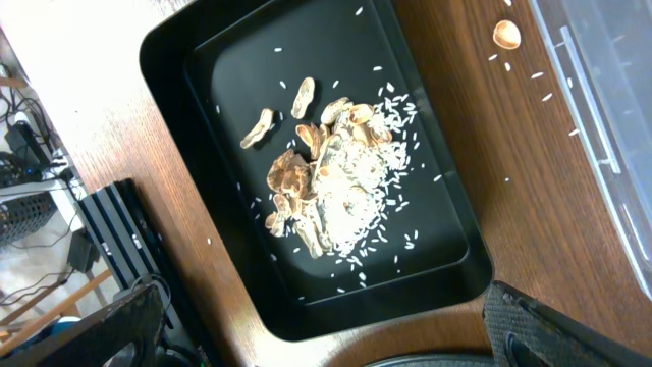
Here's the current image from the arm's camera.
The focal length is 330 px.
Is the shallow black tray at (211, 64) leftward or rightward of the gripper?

Hmm, left.

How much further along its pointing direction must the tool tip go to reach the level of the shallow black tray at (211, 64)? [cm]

Close to 22.3 centimetres.

